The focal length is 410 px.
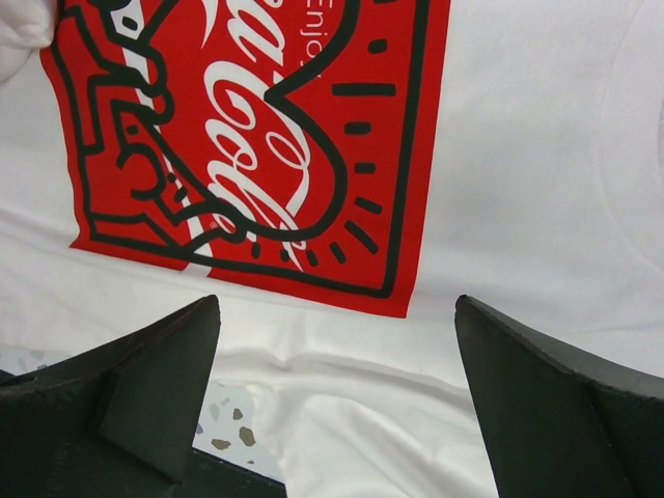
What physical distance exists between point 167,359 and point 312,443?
23.3 cm

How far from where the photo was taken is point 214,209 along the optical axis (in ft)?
0.874

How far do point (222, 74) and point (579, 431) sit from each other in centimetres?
24.0

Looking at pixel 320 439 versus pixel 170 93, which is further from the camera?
pixel 320 439

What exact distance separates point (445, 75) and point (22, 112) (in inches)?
11.74

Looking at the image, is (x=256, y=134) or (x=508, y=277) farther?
(x=256, y=134)

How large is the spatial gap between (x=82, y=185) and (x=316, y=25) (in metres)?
0.208

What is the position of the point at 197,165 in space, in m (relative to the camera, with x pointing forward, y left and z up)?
(0.260, 0.091, 0.057)

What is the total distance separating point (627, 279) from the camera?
20.2 centimetres

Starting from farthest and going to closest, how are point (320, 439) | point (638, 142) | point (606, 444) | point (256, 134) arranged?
point (320, 439)
point (256, 134)
point (638, 142)
point (606, 444)

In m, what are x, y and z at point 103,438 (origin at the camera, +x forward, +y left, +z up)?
(0.076, 0.044, -0.034)

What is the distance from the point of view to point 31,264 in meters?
0.342

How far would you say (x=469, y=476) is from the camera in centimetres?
26.8

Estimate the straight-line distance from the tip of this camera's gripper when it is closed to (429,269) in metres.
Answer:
0.099

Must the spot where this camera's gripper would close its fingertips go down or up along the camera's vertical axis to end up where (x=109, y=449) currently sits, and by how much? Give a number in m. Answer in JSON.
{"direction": "down", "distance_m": 0.019}

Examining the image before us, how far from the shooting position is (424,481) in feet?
0.920

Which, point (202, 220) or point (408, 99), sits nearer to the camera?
point (408, 99)

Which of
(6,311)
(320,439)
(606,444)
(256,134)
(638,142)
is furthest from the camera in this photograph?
(6,311)

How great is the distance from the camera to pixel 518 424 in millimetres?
96

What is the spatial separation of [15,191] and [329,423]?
30.6 cm

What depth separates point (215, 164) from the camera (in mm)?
255

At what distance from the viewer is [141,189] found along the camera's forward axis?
28.0cm

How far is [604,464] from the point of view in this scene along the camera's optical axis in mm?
66

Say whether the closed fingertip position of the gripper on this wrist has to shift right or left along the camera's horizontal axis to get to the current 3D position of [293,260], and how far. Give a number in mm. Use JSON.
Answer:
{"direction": "left", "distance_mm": 29}

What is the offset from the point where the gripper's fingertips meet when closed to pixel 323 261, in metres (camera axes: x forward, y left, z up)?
(0.104, 0.009, 0.014)

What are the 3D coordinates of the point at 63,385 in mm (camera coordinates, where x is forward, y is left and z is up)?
(68, 46, -22)

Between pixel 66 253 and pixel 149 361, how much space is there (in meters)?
0.290
